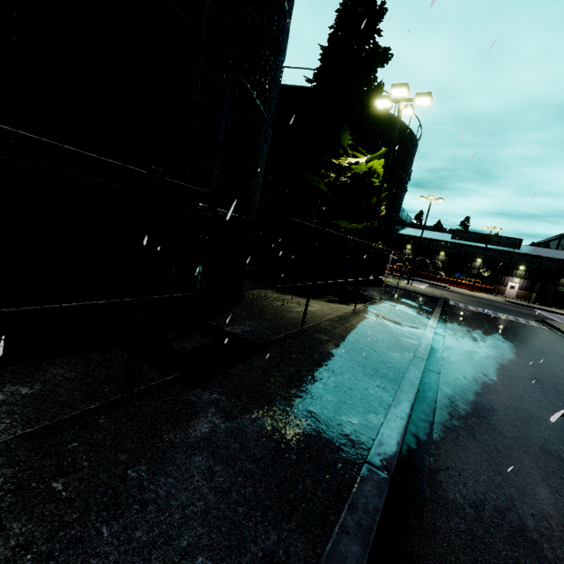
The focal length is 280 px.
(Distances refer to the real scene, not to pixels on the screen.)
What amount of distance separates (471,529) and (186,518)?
10.4 ft

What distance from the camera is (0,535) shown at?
89.3 inches

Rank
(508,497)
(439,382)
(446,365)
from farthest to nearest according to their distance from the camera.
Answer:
(446,365) > (439,382) > (508,497)

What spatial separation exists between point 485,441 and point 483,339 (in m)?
9.69

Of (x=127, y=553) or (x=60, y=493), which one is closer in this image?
(x=127, y=553)

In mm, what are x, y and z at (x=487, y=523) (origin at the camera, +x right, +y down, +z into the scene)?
(2424, 2839, 3322)

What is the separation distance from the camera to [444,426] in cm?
518

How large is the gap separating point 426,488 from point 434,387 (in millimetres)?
3392

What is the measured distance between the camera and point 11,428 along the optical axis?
3.14 meters

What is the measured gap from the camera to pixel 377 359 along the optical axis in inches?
323

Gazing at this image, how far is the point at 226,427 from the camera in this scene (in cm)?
389

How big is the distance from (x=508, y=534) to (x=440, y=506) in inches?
28.2

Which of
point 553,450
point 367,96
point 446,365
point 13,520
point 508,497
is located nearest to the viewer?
point 13,520

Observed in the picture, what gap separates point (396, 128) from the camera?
43.9ft

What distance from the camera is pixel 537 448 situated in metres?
5.07

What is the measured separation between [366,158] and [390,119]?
7.55m

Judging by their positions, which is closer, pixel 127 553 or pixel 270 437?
pixel 127 553

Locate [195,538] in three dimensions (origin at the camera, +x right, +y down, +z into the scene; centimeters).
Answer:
(-83, 244, 268)

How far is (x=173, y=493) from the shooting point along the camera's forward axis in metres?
3.02

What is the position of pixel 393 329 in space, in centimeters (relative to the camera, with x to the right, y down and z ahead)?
(463, 196, 1170)

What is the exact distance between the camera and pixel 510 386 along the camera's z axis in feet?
25.6

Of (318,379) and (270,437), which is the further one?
(318,379)

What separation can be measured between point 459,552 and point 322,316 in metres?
7.89
